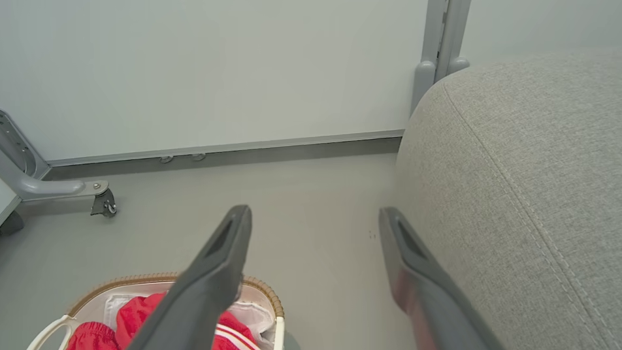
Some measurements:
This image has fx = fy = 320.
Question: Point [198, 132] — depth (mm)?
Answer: 758 mm from the camera.

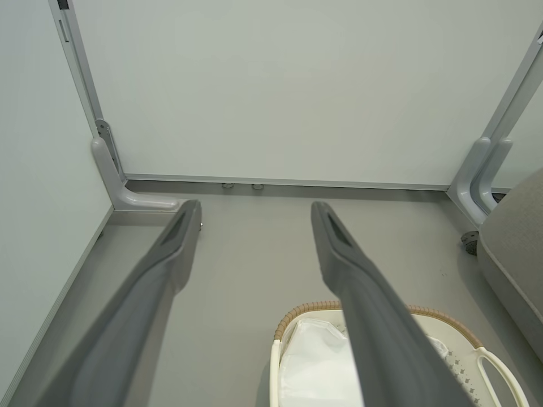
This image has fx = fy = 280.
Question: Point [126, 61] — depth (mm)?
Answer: 541 mm from the camera.

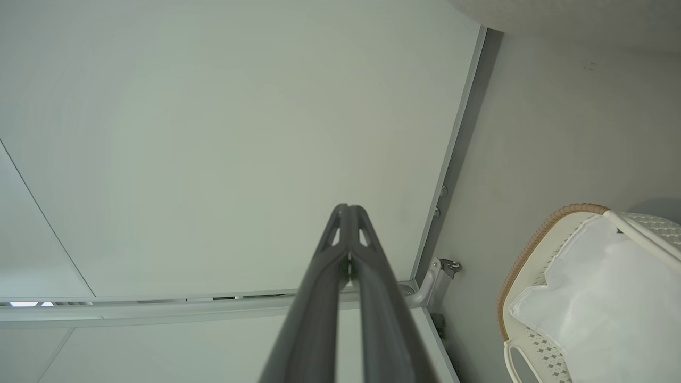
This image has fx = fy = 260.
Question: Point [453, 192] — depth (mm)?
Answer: 863 mm from the camera.

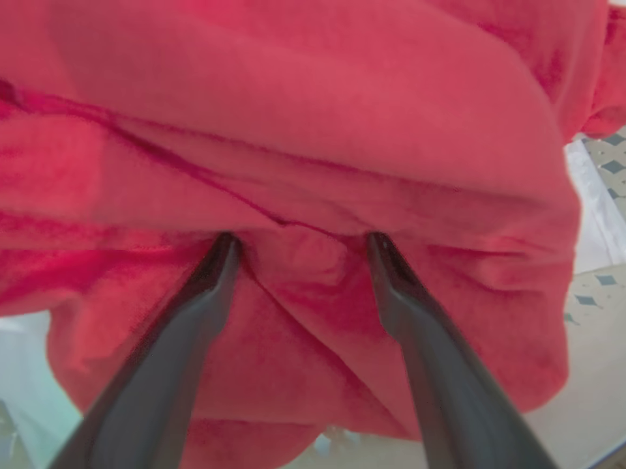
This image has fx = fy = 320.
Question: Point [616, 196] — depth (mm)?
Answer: 143 mm from the camera.

